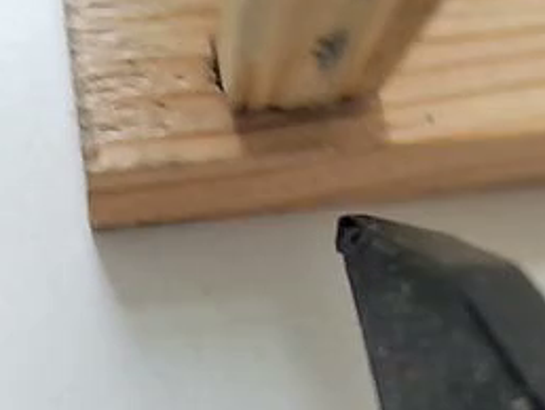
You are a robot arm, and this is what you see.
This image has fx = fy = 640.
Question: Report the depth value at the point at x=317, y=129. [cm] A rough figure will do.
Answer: 13 centimetres

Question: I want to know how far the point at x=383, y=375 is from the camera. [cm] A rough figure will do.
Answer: 9 centimetres

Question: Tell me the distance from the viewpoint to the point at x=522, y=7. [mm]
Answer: 157 millimetres

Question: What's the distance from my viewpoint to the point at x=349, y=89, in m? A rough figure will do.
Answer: 0.13 metres

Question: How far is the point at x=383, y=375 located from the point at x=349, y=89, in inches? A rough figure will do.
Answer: 2 inches

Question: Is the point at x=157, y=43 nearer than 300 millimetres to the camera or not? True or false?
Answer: True

